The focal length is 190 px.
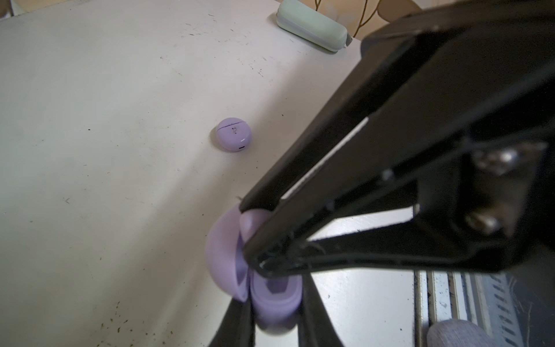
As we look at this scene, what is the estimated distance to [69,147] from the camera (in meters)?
0.230

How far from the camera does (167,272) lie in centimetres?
19.0

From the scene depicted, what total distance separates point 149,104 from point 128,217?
16.2 cm

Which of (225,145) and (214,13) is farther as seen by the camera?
(214,13)

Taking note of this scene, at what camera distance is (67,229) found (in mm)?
190

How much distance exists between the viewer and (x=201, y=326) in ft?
0.574

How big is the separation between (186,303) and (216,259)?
0.151 meters

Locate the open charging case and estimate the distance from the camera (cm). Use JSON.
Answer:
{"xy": [276, 288], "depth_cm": 7.3}

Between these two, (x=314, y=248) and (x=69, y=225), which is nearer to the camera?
(x=314, y=248)

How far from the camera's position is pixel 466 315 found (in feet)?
0.746

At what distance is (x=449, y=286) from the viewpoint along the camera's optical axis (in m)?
0.244

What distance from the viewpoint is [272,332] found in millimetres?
72

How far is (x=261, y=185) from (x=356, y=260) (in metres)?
0.040

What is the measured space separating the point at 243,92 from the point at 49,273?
308 millimetres

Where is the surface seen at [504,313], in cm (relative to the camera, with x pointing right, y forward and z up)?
(27.9, 23.7, -16.2)

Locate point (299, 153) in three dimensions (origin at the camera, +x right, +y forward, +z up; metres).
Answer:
(0.008, 0.068, 0.006)

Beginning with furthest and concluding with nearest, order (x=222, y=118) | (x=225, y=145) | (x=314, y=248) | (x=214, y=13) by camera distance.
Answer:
(x=214, y=13) → (x=222, y=118) → (x=225, y=145) → (x=314, y=248)

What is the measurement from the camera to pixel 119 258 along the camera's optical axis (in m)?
0.187
